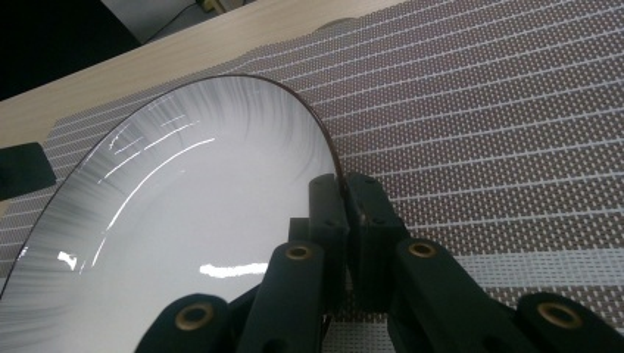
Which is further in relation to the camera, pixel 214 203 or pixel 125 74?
pixel 125 74

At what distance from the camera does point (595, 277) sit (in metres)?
0.100

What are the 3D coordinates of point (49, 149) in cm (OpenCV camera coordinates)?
(-24.1, -2.5, 29.2)

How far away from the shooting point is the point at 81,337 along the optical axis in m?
0.158

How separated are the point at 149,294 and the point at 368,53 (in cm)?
17.9

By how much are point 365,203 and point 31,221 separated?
0.282 meters

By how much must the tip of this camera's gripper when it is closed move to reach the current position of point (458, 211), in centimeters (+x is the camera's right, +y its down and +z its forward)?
(4.9, 0.7, 1.3)

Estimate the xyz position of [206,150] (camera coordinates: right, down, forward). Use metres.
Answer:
(-0.060, -0.015, 0.184)

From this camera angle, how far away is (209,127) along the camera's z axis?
18.2cm

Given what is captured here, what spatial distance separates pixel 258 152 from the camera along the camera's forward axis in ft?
0.552

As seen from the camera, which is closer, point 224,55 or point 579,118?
point 579,118

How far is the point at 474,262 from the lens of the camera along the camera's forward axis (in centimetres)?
11.5

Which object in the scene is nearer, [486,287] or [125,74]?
[486,287]

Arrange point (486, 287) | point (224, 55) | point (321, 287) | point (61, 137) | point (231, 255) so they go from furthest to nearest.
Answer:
point (61, 137) > point (224, 55) > point (231, 255) > point (486, 287) > point (321, 287)

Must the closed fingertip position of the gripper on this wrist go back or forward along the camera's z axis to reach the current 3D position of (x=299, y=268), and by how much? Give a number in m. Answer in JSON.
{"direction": "back", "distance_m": 0.048}

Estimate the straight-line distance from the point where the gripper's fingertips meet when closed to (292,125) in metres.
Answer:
0.054

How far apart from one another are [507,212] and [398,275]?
0.075m

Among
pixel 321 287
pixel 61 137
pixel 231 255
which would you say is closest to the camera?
pixel 321 287

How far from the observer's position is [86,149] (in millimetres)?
265

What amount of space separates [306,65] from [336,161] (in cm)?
10.8

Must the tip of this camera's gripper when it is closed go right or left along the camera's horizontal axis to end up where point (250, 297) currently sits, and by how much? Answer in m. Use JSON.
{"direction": "left", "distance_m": 0.021}

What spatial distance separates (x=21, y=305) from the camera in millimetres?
161

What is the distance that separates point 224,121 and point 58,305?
13.0cm

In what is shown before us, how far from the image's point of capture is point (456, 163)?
135 mm

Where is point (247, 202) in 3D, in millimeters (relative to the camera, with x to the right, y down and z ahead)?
(-32, 13, 164)

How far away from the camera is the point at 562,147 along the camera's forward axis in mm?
121
